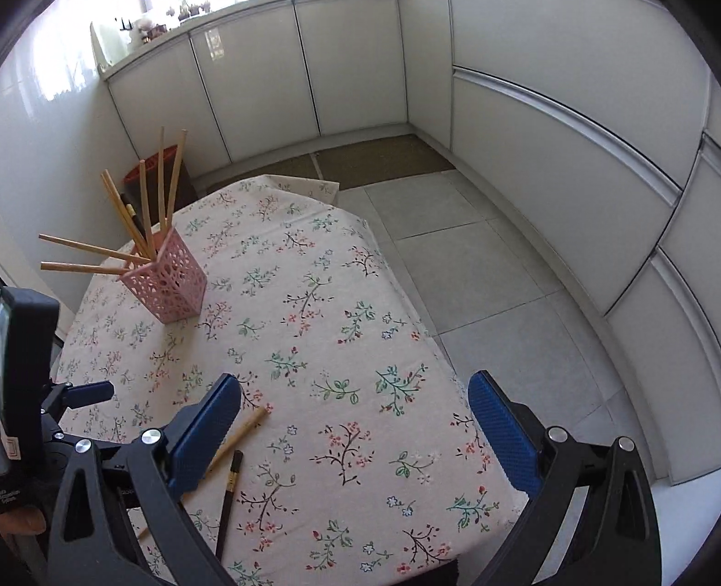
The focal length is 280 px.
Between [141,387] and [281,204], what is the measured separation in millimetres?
346

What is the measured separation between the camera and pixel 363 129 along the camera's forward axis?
1123mm

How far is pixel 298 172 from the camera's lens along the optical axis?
3.477 feet

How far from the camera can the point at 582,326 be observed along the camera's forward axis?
516 millimetres

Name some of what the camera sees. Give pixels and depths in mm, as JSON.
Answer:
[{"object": "wooden chopstick", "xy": [241, 435], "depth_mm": 223}, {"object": "pink holder", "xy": [169, 284], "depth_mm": 273}, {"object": "black chopstick", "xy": [229, 495], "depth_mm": 185}]

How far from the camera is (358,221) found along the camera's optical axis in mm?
428

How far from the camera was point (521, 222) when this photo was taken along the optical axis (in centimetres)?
68.9

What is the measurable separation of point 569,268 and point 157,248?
0.769 meters

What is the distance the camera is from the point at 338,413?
0.765 ft

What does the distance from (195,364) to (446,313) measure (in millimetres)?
492

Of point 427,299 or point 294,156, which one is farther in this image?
point 294,156

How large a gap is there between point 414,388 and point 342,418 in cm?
6.8

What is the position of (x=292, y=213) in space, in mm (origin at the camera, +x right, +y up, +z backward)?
(-106, 126, -426)

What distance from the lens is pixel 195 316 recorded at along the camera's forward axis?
32.0cm

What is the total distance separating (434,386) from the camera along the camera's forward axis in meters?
0.237

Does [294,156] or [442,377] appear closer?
[442,377]

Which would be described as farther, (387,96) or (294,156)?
(294,156)

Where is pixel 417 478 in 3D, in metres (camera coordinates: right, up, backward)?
(0.046, -0.148, -0.190)
